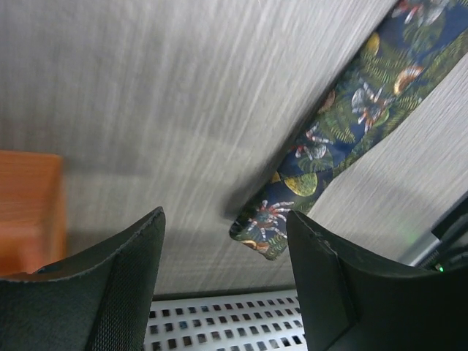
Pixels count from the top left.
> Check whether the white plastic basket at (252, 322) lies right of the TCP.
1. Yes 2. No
1.
